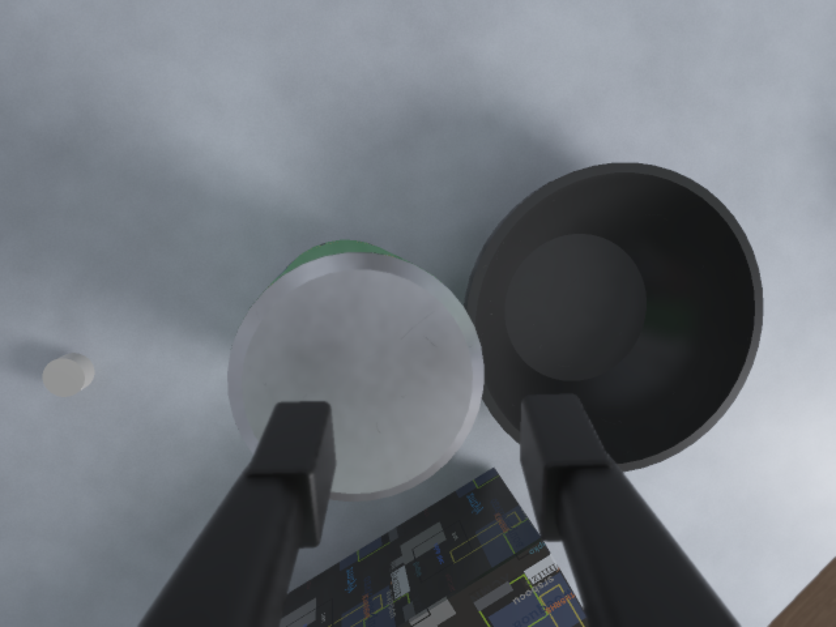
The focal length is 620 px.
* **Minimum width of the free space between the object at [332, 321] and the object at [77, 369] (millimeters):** 76
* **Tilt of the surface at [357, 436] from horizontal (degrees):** 0
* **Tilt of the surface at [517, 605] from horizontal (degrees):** 0
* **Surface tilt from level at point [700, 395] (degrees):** 75
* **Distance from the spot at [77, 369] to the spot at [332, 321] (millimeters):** 155
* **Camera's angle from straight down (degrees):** 12
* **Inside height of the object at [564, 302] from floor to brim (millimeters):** 43
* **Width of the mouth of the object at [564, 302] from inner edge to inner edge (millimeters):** 117
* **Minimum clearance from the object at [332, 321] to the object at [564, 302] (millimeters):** 11
